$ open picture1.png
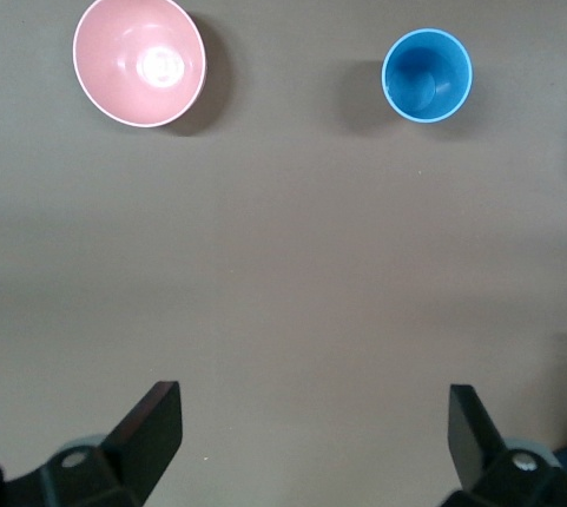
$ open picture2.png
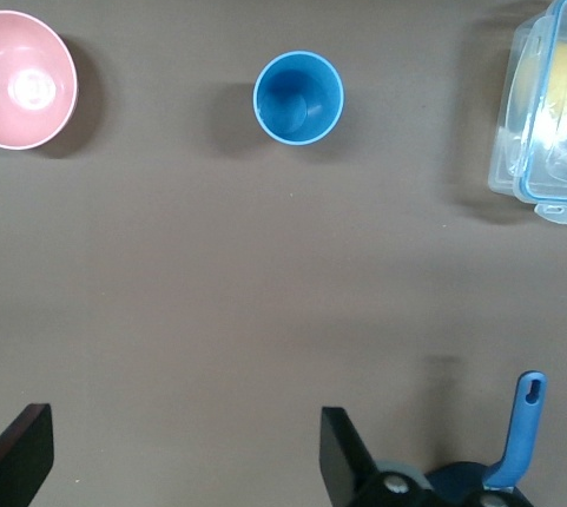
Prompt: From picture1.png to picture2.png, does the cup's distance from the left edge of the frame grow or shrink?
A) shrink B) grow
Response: A

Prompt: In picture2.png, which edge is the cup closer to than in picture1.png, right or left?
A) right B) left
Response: B

